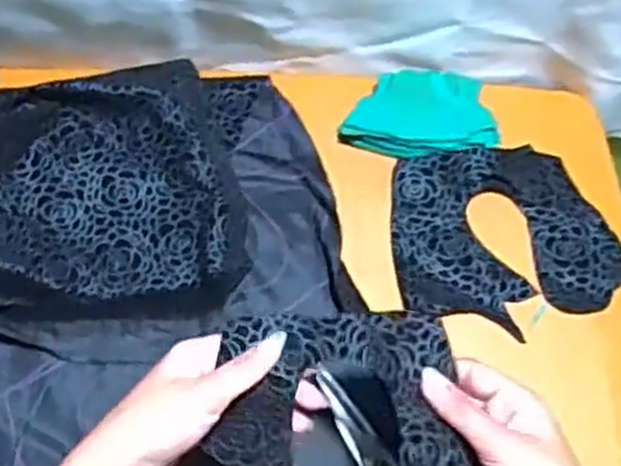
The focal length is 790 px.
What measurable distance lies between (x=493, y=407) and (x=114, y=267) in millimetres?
284

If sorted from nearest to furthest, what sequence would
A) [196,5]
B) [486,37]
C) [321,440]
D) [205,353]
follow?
[205,353], [321,440], [196,5], [486,37]

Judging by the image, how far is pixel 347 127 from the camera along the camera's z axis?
2.082 ft

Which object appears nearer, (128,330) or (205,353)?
(205,353)

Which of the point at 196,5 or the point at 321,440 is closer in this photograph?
the point at 321,440

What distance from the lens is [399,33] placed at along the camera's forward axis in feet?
2.08

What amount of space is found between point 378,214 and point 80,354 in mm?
248

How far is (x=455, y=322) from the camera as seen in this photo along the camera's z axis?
58.6cm

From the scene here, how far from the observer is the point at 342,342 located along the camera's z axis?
0.44 meters

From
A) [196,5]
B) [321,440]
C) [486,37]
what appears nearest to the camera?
[321,440]

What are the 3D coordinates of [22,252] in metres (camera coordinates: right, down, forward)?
(-0.207, 0.014, 0.551)

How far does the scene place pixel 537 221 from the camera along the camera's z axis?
627 mm

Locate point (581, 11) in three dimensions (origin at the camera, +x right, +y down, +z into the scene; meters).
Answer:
(0.192, -0.158, 0.593)

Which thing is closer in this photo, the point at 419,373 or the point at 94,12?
the point at 419,373

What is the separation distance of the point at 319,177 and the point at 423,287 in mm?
114

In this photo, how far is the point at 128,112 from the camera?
1.978 ft

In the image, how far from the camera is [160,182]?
23.40 inches

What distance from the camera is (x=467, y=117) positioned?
24.89 inches

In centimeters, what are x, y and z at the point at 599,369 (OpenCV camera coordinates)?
(20.5, 9.8, 59.4)

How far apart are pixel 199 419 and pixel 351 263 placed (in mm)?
225

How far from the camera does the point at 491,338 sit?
0.59 metres

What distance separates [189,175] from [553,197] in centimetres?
28.0

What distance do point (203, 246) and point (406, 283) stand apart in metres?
0.15
